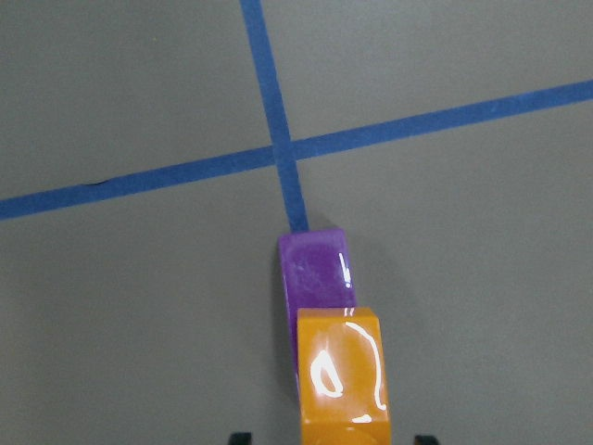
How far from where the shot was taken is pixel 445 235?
220mm

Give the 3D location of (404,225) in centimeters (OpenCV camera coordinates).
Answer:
(5.5, 0.2, 22.0)

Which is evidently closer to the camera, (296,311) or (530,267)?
(296,311)

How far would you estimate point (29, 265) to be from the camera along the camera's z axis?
0.715 ft

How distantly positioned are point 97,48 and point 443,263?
0.677ft

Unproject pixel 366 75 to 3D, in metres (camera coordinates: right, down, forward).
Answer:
(0.035, -0.074, 0.217)

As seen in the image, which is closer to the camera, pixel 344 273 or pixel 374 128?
pixel 344 273

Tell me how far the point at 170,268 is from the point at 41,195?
0.246 feet

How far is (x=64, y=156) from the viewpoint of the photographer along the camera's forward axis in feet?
0.710

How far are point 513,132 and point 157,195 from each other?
0.185 m

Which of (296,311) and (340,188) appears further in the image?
(340,188)

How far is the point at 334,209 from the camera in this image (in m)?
0.219

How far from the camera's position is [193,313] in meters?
0.220

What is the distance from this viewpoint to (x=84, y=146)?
21.7 centimetres

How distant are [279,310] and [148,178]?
9.5 centimetres

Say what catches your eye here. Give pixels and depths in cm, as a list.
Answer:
- purple block (314, 268): 19.6 cm
- orange trapezoid (339, 376): 16.0 cm

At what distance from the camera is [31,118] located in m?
0.216

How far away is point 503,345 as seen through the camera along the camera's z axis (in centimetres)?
22.1
